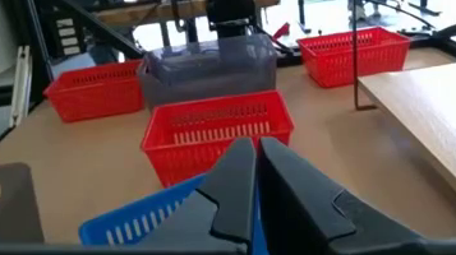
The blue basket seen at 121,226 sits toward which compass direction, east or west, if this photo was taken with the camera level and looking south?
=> East
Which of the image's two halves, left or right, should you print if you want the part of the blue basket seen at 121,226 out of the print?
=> Right
